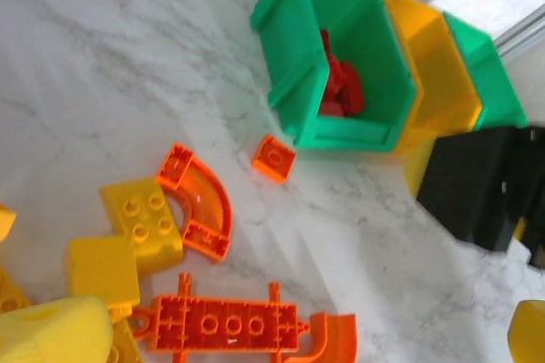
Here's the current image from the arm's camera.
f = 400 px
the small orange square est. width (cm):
3.2
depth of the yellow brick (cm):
24.3
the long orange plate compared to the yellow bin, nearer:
long orange plate
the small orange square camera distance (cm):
33.8
